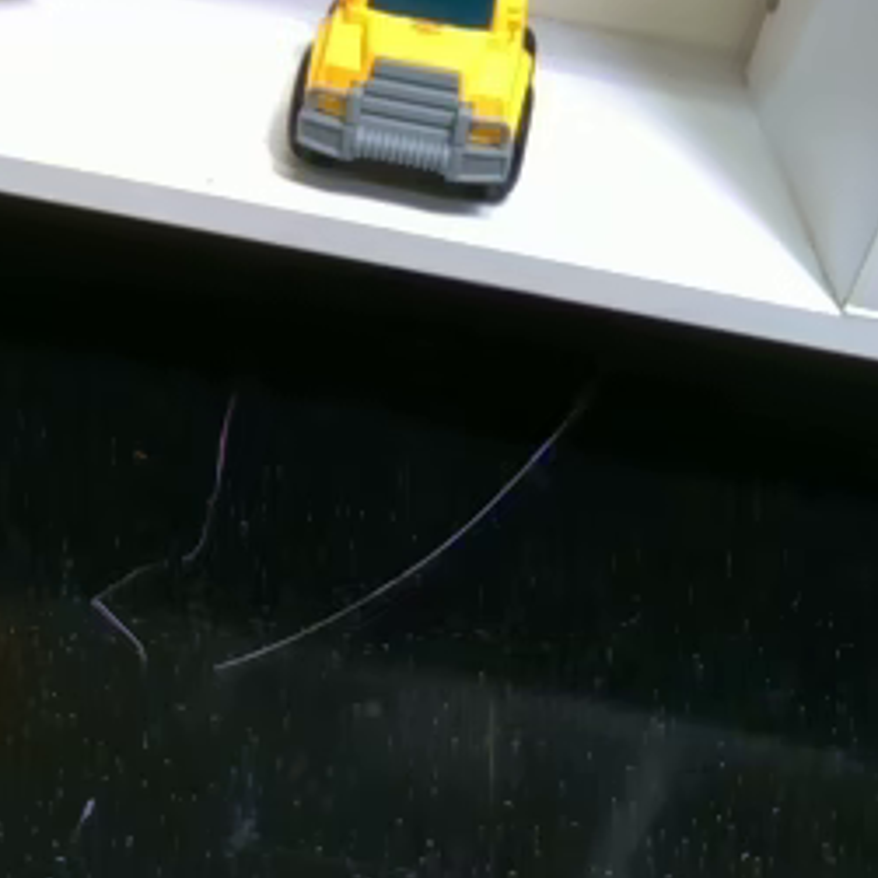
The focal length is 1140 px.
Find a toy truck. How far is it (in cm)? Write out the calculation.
Position in the image: (414, 82)
Endpoints: (334, 4), (532, 46)
Apparent size = √((532 − 334)² + (46 − 4)²) = 202 px
Real size ≈ 5.2 cm
Distance = focal length × real size / apparent size = 1140 × 5.2 / 202 = 29.3 cm
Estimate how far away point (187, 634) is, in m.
0.293
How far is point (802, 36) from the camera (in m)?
0.364
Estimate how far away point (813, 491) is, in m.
0.384
